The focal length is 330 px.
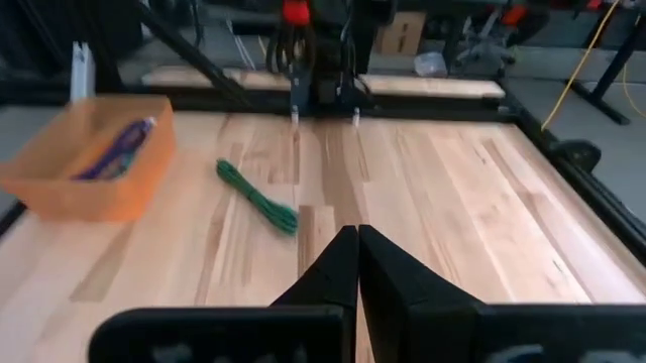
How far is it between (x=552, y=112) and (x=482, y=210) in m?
2.55

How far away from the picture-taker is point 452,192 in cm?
45.4

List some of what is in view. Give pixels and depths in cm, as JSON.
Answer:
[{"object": "orange tray", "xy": [61, 192], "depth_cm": 33.0}]

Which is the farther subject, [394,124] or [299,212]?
[394,124]

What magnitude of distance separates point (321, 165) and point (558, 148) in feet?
1.24

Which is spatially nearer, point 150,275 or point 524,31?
point 150,275

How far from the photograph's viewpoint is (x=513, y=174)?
49.3 centimetres

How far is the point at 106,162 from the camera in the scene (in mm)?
422

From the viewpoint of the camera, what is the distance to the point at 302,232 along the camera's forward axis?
0.38 m

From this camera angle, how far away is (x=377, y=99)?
617mm

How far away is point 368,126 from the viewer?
56.5 centimetres

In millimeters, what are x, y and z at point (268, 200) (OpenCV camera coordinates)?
(-75, 23, 403)

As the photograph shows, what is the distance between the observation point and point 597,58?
327.5 cm

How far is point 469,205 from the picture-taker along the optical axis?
437mm

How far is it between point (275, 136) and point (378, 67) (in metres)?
2.49

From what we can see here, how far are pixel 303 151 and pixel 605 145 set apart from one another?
2.49 m

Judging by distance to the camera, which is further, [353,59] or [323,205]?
[353,59]

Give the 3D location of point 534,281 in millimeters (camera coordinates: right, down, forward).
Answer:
(221, 109, 354)
